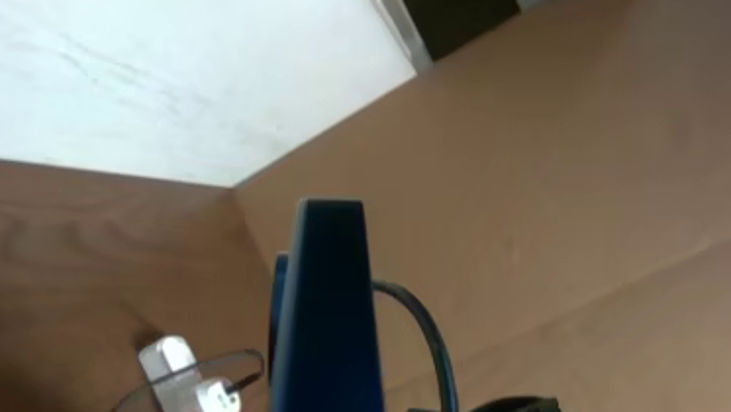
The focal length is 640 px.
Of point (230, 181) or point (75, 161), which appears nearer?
point (75, 161)

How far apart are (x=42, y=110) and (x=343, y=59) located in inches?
14.11

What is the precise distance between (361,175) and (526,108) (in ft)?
0.84

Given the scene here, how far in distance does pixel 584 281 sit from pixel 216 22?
0.62 metres

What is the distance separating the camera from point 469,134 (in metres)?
0.95

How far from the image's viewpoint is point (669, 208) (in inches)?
34.60

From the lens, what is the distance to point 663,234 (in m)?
0.88

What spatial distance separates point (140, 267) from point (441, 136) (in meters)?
0.48

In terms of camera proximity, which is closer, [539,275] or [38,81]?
[38,81]

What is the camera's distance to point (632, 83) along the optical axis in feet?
2.92

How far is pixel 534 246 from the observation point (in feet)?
3.03

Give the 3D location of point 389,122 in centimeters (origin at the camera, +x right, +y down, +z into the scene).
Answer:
(3.3, -12.4, 98.2)

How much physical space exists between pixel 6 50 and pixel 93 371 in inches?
11.02

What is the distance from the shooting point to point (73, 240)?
0.61 metres

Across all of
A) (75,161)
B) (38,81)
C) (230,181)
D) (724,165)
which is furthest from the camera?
(230,181)

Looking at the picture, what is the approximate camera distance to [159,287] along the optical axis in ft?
2.34

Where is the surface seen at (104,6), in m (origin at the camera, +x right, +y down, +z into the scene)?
(-0.184, -0.140, 0.444)

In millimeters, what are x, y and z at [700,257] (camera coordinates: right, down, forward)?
(438, 70, 868)

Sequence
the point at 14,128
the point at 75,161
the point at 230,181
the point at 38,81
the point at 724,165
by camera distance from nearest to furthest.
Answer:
1. the point at 38,81
2. the point at 14,128
3. the point at 75,161
4. the point at 724,165
5. the point at 230,181

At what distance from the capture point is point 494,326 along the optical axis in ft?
3.07

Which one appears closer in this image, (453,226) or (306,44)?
(306,44)

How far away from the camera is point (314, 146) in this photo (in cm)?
101.7

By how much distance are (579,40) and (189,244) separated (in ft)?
1.95
